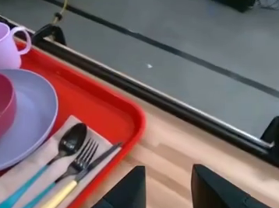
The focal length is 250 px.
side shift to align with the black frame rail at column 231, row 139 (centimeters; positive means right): +15.1
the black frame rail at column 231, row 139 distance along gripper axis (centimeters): 33.5
